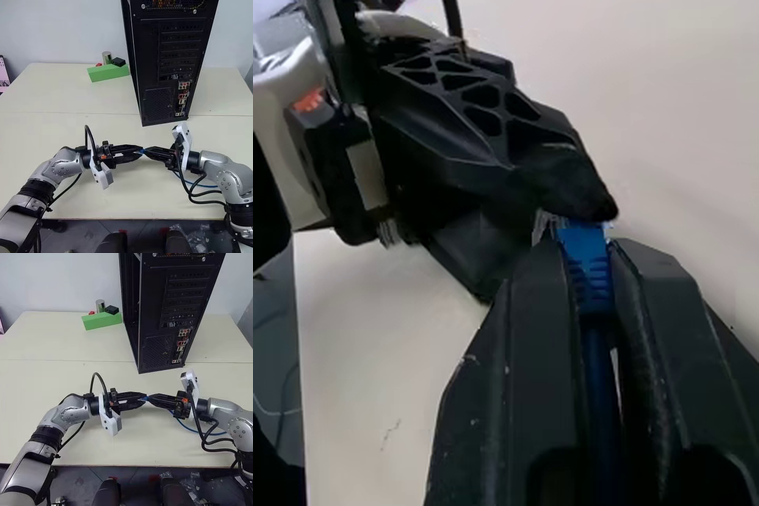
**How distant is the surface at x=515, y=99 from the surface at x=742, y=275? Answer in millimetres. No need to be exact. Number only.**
122

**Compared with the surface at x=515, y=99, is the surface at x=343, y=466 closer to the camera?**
No

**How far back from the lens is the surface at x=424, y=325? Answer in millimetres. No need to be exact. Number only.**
281

